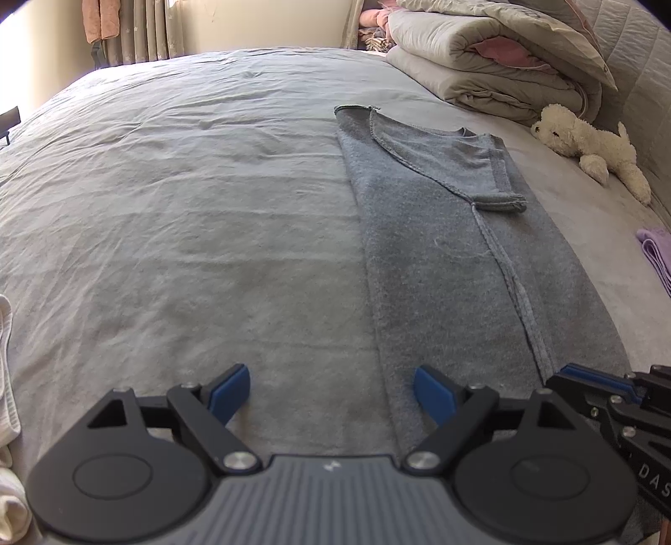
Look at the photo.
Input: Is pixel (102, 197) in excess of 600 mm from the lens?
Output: no
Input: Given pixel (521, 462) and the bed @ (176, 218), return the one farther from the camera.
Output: the bed @ (176, 218)
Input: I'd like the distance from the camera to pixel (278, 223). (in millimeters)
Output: 242 mm
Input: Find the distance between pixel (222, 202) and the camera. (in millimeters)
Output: 255 mm
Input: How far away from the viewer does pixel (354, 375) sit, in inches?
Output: 6.6 in
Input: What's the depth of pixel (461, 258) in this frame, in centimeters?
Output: 21.3 cm
